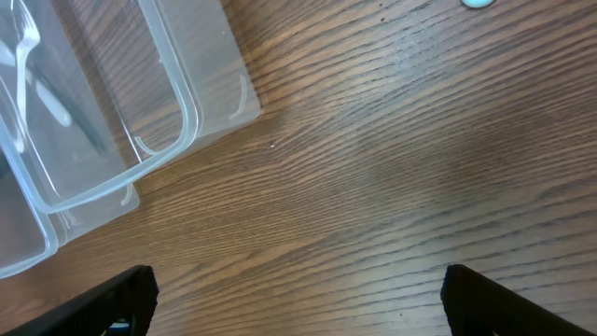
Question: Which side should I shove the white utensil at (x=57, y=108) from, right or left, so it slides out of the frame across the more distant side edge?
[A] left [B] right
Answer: A

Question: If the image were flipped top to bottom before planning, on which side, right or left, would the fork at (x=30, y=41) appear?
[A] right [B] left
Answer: B

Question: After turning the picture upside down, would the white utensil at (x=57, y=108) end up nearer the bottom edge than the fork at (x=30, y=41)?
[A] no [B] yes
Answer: A

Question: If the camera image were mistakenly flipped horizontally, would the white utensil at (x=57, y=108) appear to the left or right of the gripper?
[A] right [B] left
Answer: A

